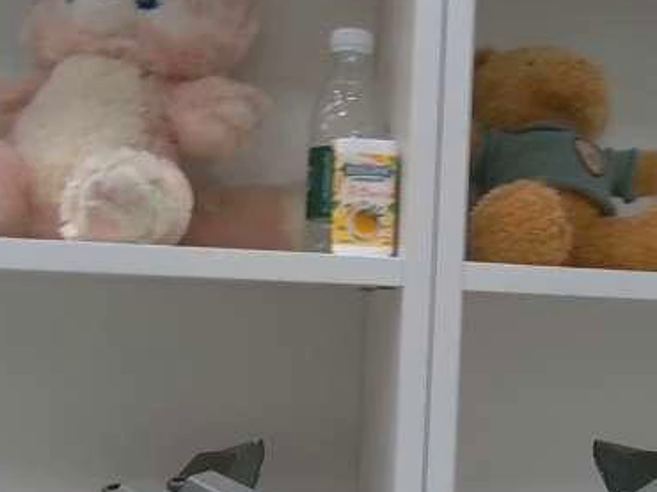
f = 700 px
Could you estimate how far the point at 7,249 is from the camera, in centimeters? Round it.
Roughly 42 cm.
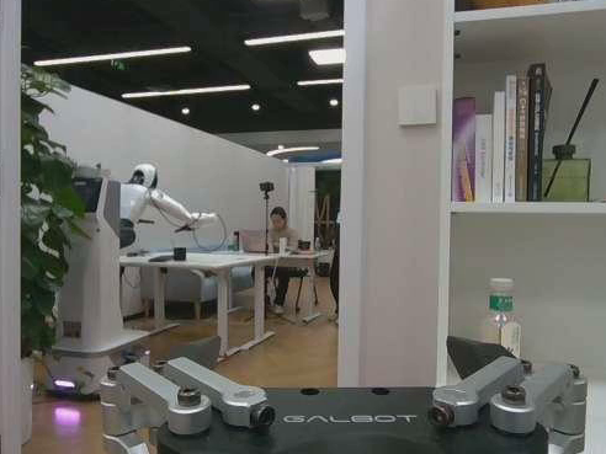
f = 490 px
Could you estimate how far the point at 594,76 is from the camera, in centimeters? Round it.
Roughly 101 cm.
